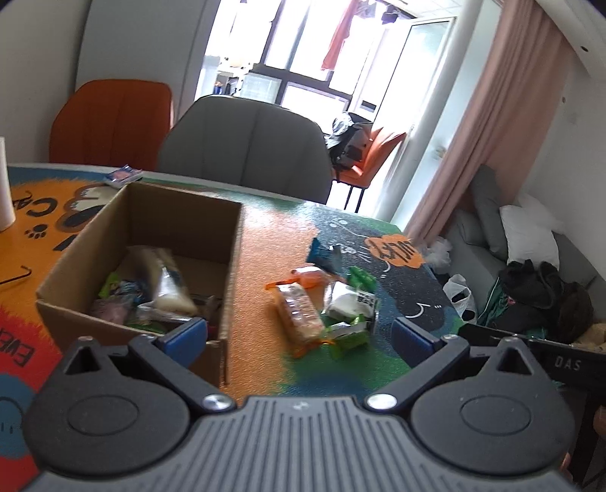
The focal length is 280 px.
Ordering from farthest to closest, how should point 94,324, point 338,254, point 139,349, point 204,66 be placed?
point 204,66
point 338,254
point 94,324
point 139,349

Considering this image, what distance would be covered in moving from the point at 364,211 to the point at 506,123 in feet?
4.646

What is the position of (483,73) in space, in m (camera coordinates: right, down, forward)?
(1.189, -1.174, 1.265)

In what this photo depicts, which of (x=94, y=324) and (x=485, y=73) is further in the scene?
(x=485, y=73)

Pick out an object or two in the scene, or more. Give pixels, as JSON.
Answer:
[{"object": "cardboard box", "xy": [151, 242]}]

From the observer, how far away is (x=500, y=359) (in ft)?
0.230

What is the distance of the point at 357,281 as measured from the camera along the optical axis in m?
0.389

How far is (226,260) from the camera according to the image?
361 mm

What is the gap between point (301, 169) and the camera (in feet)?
2.400

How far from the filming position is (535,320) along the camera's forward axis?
1126 mm

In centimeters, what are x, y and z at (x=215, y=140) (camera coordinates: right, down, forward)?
(-22.5, -29.6, 67.8)

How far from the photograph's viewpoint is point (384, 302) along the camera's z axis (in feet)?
1.383

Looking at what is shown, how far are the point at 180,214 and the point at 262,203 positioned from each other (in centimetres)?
25.0

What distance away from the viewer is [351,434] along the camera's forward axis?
0.161ft

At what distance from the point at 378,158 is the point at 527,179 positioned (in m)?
1.356

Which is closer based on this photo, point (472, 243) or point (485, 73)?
point (485, 73)

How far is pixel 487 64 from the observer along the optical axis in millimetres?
1219

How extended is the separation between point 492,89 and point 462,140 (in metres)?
0.442
